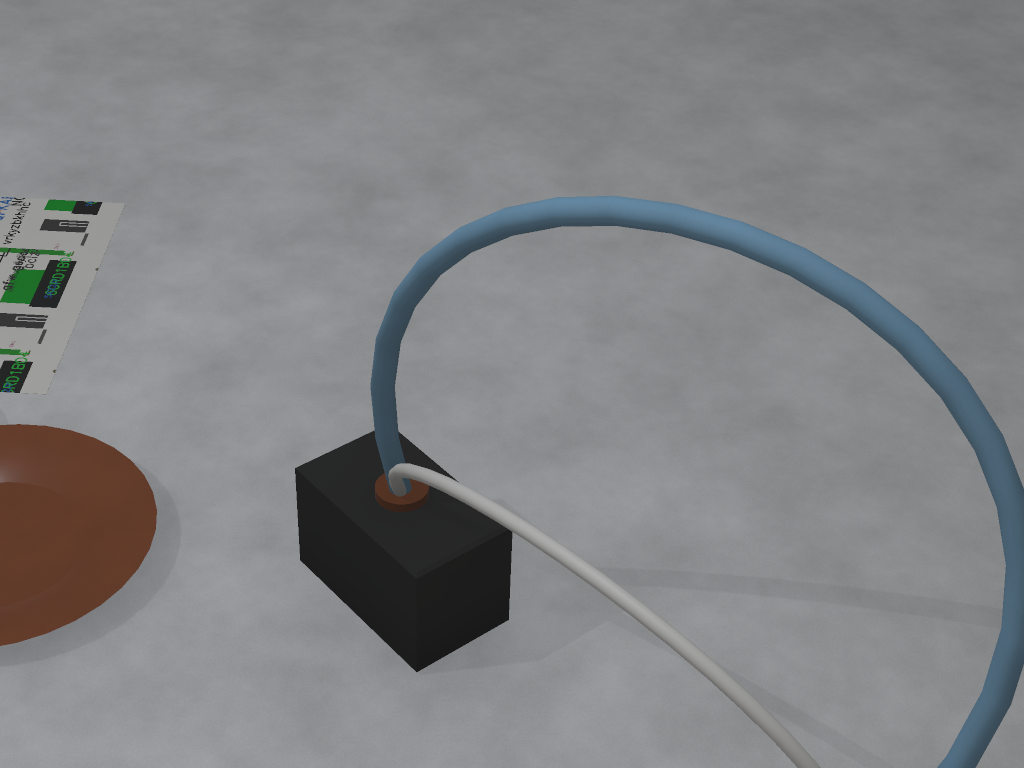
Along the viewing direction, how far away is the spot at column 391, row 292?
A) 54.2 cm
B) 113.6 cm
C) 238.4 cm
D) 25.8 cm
B

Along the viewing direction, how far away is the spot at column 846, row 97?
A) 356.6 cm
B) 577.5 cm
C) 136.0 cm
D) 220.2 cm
C

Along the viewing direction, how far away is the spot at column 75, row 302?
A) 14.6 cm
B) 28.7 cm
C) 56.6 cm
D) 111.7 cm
D

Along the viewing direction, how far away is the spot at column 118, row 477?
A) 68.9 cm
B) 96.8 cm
B

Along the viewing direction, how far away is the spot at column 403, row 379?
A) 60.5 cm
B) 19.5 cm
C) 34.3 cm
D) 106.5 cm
D

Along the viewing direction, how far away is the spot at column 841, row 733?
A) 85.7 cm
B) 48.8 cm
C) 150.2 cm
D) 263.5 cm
A

